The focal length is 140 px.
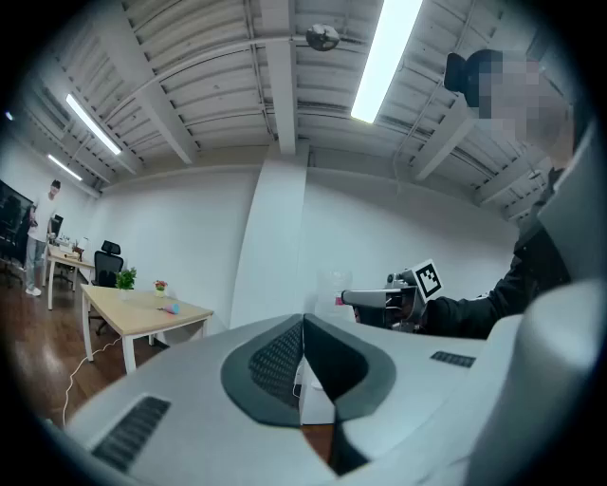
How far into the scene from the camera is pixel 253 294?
256.1cm

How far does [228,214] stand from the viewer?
349.8 cm

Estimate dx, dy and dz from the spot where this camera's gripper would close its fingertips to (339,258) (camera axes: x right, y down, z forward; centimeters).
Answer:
(78.6, 30.0, 310.1)

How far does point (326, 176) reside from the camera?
3727mm

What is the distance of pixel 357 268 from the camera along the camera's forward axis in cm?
315.8

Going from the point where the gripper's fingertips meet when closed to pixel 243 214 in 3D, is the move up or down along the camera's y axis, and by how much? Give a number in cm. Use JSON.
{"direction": "up", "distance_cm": 81.3}

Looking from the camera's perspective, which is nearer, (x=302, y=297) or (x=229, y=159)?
(x=302, y=297)

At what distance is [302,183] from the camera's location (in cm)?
312.9

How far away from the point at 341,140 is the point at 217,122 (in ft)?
11.718

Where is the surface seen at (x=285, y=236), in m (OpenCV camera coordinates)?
(-0.367, -0.128, 2.824)

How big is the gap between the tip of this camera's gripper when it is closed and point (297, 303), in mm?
3155

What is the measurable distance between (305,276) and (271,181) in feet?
7.636

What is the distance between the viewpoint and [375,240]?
330.4cm

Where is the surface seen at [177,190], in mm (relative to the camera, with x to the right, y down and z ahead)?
(-4260, -1787, 3730)

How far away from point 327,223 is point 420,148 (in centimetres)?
358.4

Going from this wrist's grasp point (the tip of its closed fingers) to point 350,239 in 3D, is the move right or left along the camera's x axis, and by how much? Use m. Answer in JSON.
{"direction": "right", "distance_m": 1.088}

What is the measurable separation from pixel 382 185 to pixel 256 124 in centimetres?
392.4

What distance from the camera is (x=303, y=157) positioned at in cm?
333.1

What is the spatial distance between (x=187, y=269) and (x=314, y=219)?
3.552 meters

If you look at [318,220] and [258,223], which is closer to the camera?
[258,223]

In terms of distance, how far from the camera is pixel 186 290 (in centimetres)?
297.7

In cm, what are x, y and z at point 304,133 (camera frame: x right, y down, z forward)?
(1.4, -300.0, 334.1)

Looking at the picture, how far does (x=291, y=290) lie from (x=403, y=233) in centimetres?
316.8

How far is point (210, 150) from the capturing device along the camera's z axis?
3858mm

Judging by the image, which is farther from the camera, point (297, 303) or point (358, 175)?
point (358, 175)
